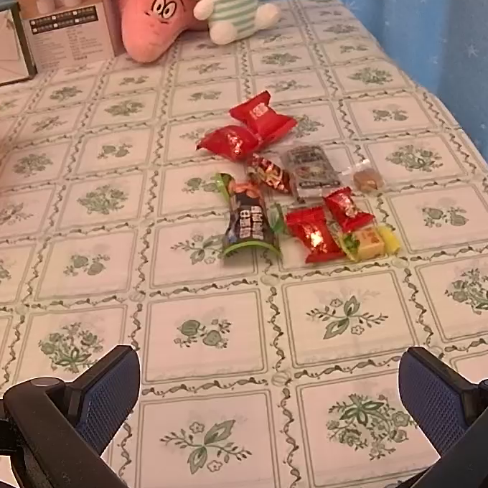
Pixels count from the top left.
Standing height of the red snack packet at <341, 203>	0.018m
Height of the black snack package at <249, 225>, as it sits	0.023m
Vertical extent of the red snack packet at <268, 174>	0.028m
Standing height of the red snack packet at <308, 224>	0.020m
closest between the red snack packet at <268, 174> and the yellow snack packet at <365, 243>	the yellow snack packet
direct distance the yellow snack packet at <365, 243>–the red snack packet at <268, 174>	0.115m
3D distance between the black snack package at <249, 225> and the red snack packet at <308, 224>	0.049m
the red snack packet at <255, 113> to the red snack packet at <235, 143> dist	0.058m
